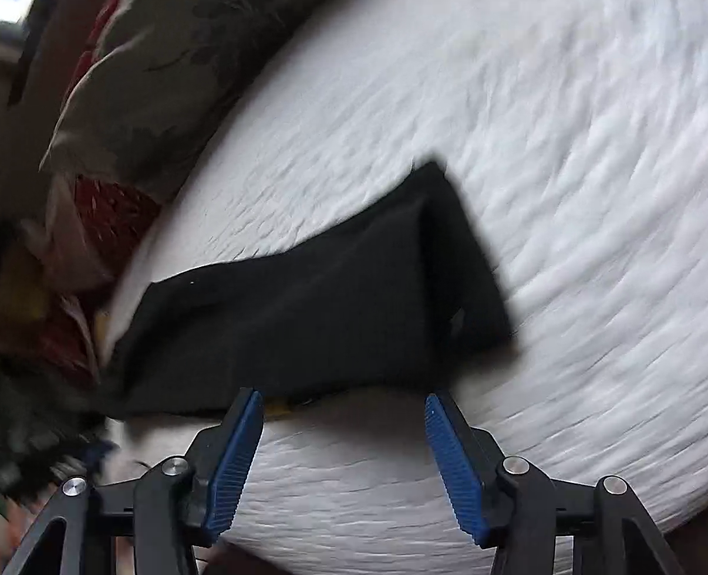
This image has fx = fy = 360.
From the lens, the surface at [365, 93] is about 242 millimetres away.
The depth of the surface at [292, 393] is 206 millimetres.
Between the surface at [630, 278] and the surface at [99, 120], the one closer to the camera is the surface at [630, 278].
